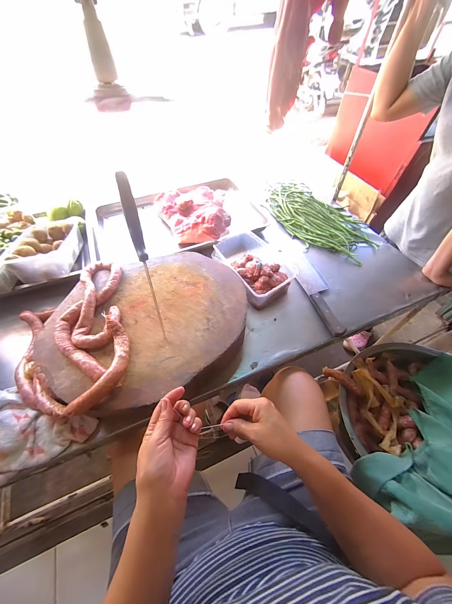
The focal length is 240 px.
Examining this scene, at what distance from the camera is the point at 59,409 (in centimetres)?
44.7

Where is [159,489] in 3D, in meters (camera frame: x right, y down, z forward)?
(-0.079, 0.221, 0.282)

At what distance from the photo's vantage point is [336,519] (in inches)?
13.20

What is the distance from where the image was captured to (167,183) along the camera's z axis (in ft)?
4.479

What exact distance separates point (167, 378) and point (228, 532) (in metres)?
0.272

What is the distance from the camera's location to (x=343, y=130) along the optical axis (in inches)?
59.36

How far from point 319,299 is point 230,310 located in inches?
10.71

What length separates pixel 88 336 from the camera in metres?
0.501

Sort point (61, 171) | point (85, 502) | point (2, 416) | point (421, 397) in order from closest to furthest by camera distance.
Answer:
1. point (2, 416)
2. point (421, 397)
3. point (85, 502)
4. point (61, 171)

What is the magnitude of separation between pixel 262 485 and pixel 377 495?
0.952 feet

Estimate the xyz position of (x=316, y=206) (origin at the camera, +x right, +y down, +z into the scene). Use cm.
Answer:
(34.5, -36.3, 91.1)

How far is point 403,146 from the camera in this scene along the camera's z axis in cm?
137.0

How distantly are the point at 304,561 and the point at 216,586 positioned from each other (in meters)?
0.112

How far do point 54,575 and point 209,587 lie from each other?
3.140ft

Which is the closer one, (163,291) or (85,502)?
(163,291)

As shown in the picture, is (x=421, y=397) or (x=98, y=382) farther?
(x=421, y=397)

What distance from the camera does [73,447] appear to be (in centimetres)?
48.2

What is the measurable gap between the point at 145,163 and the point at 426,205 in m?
1.293

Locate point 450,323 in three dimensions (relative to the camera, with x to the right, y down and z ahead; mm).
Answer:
(1379, 133, 1470)

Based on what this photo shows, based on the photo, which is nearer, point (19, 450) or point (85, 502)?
point (19, 450)

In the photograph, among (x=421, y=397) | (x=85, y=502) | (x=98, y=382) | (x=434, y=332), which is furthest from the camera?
(x=434, y=332)

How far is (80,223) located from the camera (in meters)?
0.817

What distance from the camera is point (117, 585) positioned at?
26.0 cm
